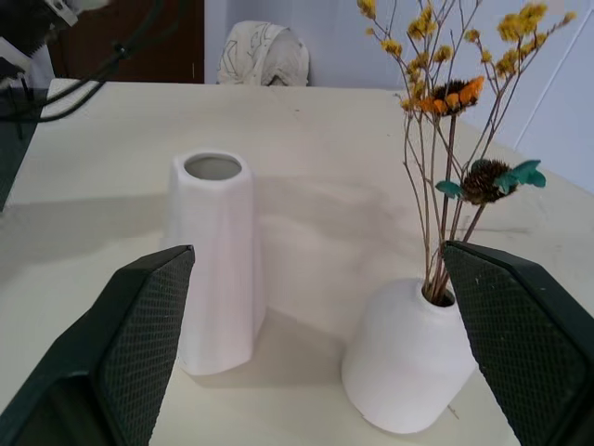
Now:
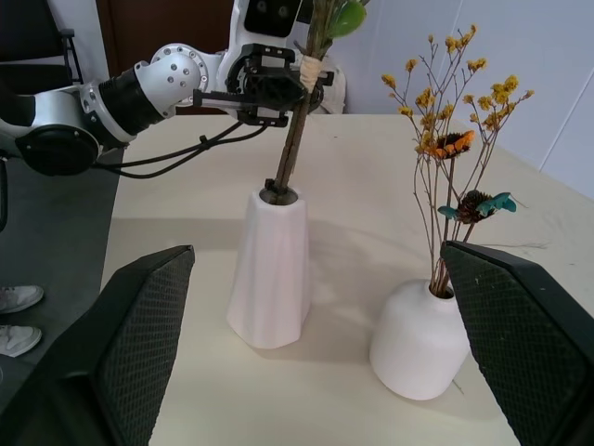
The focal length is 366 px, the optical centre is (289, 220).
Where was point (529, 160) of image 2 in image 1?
[502, 139]
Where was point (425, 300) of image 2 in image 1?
[418, 309]
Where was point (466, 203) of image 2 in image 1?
[478, 176]
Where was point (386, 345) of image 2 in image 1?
[364, 364]
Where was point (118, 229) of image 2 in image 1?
[18, 217]
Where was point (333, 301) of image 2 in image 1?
[295, 303]
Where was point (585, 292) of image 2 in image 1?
[573, 281]
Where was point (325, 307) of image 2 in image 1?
[285, 311]
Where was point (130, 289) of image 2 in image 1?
on the gripper
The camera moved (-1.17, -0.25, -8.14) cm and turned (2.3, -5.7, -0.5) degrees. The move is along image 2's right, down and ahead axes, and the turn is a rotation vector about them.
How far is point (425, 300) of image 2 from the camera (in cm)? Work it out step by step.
Match in image 1: (418, 309)
Lens distortion: small
Without the rotation = (418, 309) rotated by (-2.3, 5.7, 0.5) degrees = (461, 330)
Disparity in x = 461 - 425 = 36 px
Pixels from centre = 461 - 289 = 172 px
Depth = (focal length * move right - pixels from centre * move ahead) / disparity = (366 * (-1.17) - 172 * (-8.14)) / 36 = (-428.22 - (-1400.08)) / 36 = 971.86 / 36 = 27.0 cm
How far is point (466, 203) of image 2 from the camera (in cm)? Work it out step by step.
Match in image 1: (478, 176)
Lens distortion: small
Without the rotation = (478, 176) rotated by (-2.3, 5.7, 0.5) degrees = (526, 191)
Disparity in x = 526 - 466 = 60 px
Pixels from centre = 526 - 289 = 237 px
Depth = (focal length * move right - pixels from centre * move ahead) / disparity = (366 * (-1.17) - 237 * (-8.14)) / 60 = (-428.22 - (-1929.18)) / 60 = 1500.96 / 60 = 25.0 cm
